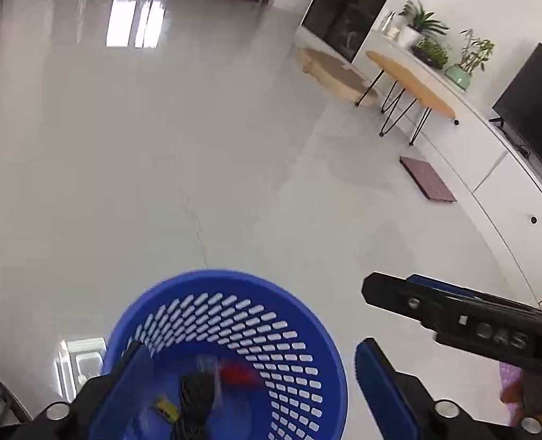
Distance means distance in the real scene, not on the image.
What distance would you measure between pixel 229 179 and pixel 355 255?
0.393m

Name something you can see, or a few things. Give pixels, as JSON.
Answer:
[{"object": "black foam net", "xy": [194, 408]}, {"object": "red snack wrapper", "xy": [239, 373]}]

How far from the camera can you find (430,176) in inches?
55.01

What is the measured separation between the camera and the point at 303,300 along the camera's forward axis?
683mm

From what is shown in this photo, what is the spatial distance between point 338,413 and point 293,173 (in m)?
0.773

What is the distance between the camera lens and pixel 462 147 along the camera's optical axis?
4.487ft

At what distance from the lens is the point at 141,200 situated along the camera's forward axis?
0.703 metres

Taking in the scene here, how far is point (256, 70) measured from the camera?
1485 mm

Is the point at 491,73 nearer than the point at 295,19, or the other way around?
the point at 491,73

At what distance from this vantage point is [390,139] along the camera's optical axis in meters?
1.506

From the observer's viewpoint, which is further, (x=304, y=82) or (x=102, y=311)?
(x=304, y=82)

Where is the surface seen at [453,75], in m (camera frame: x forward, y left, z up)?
(1.451, -0.997, 0.827)

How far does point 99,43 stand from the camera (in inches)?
49.08

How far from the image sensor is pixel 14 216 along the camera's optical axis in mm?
543

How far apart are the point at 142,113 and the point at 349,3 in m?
1.848

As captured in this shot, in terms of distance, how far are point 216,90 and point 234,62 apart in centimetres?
39.4

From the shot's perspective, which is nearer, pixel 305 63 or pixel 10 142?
pixel 10 142

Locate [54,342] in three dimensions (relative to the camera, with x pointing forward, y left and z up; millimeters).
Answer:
(427, 364, -194)
